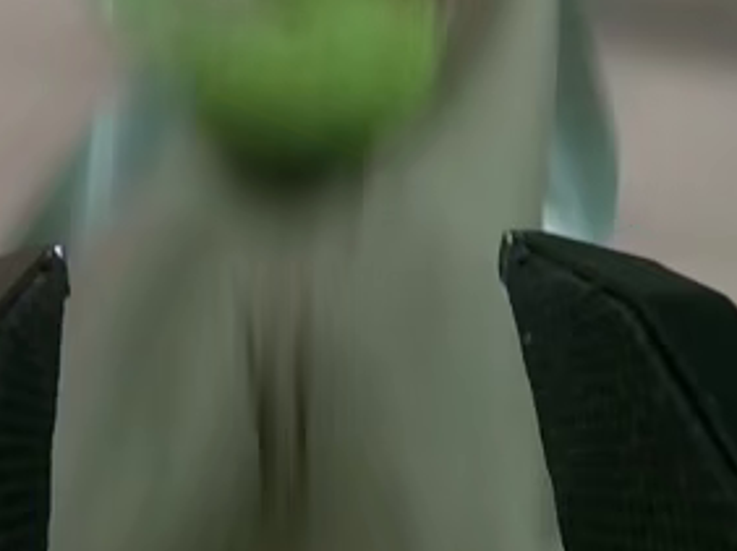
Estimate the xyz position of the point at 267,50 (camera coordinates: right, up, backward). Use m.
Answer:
(-0.016, 0.035, -0.160)

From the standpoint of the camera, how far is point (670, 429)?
0.241 feet

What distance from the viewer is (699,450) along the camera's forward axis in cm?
7.0

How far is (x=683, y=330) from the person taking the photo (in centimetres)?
7.8

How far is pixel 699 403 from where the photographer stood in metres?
0.072

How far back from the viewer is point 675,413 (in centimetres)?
7.3

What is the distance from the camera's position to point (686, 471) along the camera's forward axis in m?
0.072

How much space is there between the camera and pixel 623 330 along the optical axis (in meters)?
0.081

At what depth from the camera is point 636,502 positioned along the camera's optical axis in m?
0.078

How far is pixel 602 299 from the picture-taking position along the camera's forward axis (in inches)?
3.33
